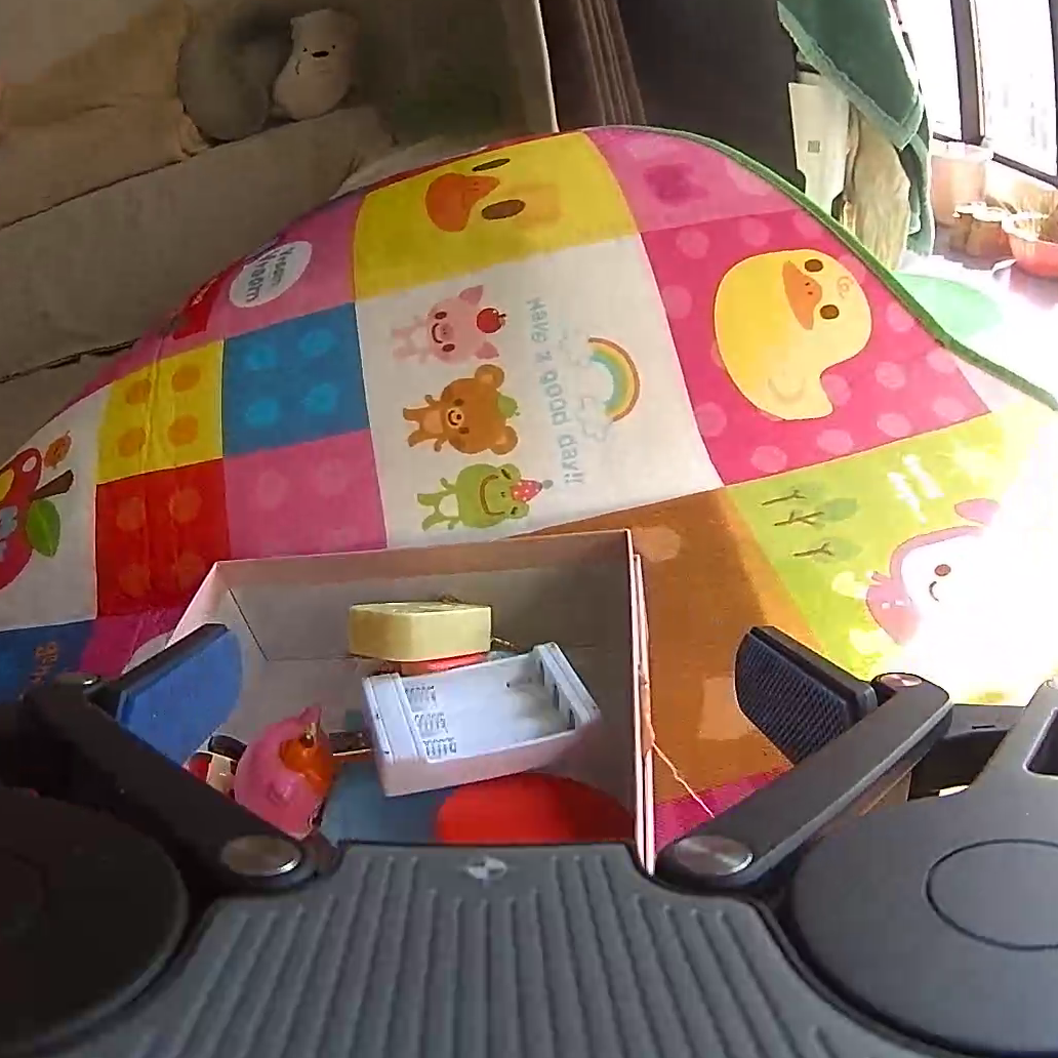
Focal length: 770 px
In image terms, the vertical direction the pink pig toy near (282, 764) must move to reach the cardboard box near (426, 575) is up.
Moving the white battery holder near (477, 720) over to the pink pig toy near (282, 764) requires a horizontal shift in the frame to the left.
